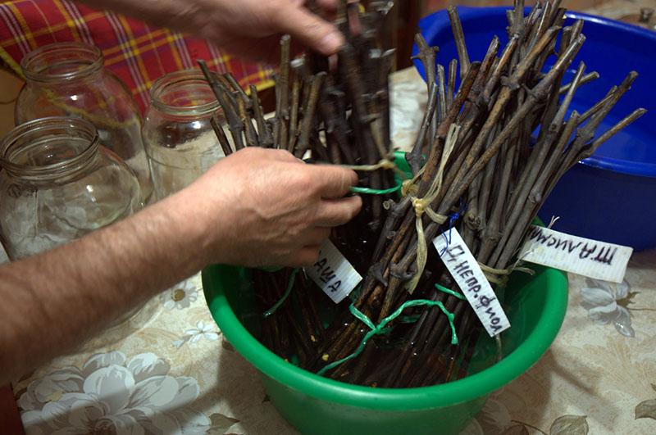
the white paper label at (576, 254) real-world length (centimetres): 9.3
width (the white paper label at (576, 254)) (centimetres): 3.3
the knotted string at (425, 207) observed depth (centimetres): 69.9
